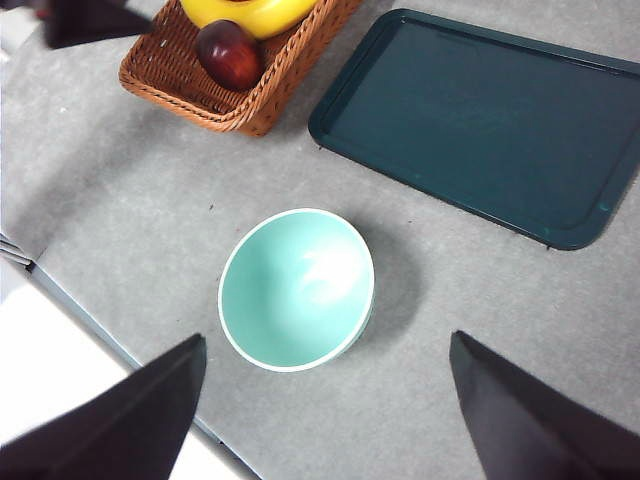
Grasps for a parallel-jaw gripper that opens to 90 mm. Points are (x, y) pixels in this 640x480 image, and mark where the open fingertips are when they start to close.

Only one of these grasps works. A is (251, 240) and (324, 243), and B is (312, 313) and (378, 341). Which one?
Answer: B

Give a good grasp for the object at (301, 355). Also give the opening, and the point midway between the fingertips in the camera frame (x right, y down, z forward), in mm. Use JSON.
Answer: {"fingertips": [[255, 376], [293, 321]], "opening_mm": 49, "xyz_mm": [-41, 85, 346]}

